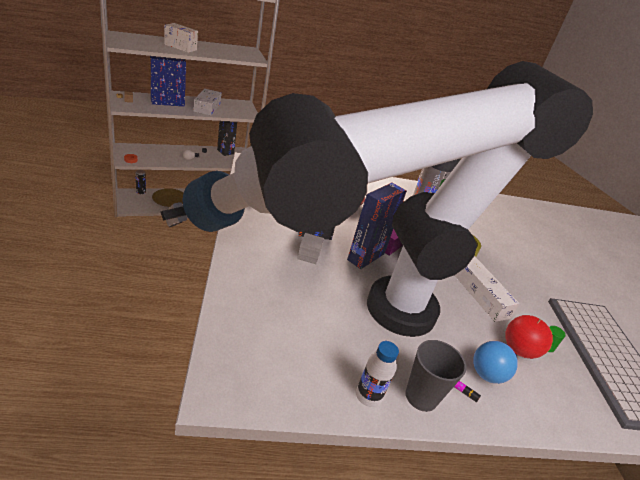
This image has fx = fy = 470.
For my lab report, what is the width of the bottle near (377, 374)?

Somewhere near 1.6 inches.

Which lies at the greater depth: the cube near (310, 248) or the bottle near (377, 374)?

It's the cube.

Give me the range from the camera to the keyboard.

Close to 35.0 inches.

